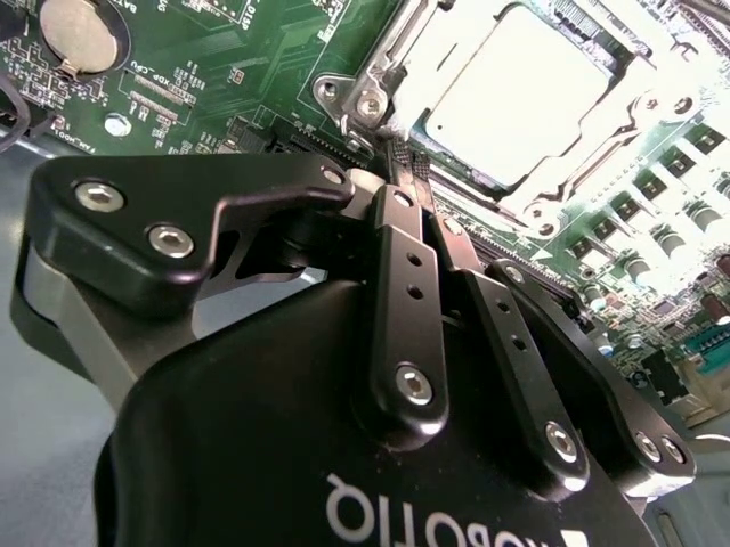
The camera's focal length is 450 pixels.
Query: For my depth test, please say which of the spot at pixel <317, 166> and the spot at pixel <582, 316> is the farther object.
Result: The spot at pixel <582, 316>.
Query: What's the depth of the spot at pixel <574, 66> in this frame (cm)?
Result: Approximately 12.5 cm.
Query: If you measured from the camera, would the spot at pixel <97, 119> or the spot at pixel <340, 253> be closer?
Result: The spot at pixel <340, 253>.
Query: If I'm looking through this camera, how far away is the spot at pixel <696, 513> (cm)?
Result: Approximately 16.8 cm.
Query: Would you say the spot at pixel <526, 295> sits under 20 cm away from the camera? (Y/N)
Result: Y.
